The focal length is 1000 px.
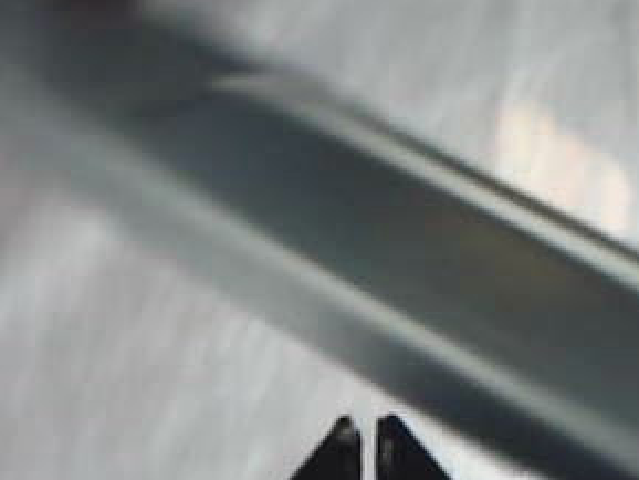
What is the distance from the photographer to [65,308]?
23.6 centimetres

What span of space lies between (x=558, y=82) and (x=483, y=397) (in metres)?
0.314

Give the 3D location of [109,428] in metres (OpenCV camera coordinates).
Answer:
(-0.051, 0.046, 0.252)

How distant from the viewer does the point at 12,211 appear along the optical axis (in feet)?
0.721

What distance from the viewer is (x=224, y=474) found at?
0.296 metres

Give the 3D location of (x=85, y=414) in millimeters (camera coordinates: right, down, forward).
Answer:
(-56, 42, 245)

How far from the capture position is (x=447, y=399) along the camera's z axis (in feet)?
0.626

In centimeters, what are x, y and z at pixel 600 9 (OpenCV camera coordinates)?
(14.4, -11.8, 50.5)

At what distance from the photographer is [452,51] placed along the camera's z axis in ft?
1.234

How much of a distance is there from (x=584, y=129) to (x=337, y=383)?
241 millimetres

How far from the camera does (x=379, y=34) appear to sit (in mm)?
332

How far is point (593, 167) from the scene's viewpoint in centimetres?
53.1

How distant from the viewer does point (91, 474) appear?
0.817ft

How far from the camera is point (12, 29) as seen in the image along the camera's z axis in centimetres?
21.2
